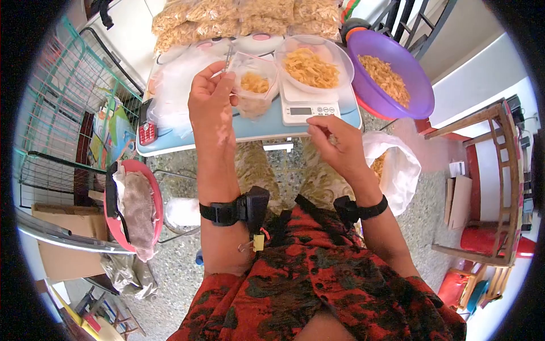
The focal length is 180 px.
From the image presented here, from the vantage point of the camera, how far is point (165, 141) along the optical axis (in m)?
0.341

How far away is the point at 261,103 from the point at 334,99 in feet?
0.585

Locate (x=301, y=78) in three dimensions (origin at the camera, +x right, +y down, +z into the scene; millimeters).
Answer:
(47, -195, 332)

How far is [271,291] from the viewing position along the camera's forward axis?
186 millimetres

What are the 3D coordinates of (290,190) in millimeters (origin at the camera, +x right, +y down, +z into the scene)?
(57, 98, 873)

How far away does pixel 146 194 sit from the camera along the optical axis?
13.78 inches

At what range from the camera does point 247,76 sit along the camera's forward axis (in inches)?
11.56

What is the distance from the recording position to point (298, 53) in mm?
333

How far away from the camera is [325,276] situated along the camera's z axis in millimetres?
212

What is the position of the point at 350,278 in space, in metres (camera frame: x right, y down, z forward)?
(0.101, 0.154, 0.200)

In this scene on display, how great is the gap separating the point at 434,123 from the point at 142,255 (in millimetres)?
1702

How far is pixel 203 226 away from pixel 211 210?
42 mm

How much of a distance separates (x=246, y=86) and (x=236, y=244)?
0.900 ft

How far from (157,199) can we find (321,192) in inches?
18.89

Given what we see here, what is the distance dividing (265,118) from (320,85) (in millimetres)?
140

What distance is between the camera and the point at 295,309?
0.502 ft

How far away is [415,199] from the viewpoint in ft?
3.078

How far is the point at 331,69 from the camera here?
35.0 cm

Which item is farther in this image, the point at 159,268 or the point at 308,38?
the point at 159,268
